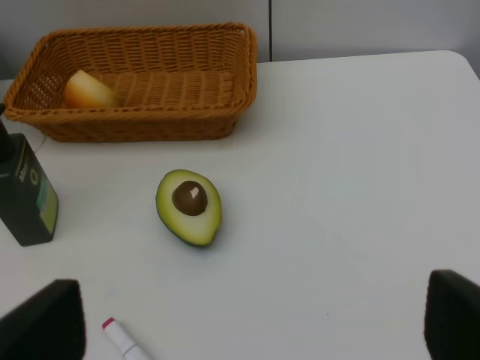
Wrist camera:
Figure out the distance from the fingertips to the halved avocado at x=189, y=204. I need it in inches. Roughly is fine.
13 inches
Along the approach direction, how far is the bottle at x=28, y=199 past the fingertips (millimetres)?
289 millimetres
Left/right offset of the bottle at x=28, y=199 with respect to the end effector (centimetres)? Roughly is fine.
left 20 centimetres
